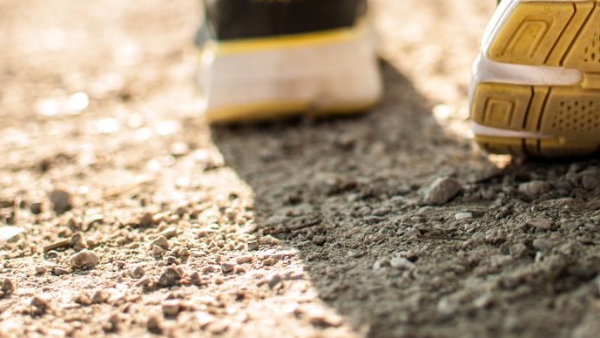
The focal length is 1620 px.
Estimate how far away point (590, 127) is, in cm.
57.7
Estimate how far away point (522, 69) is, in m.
0.568
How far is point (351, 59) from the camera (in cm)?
70.7
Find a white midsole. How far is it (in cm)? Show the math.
Location: (292, 74)
Edge pixels: (199, 78), (378, 67)
Apparent span = √((378 - 199)² + (78 - 67)²) = 179 px
Actual span ≈ 7.7 cm
Distance = focal length · actual span / apparent span = 1620 · 7.7 / 179 = 69.7 cm
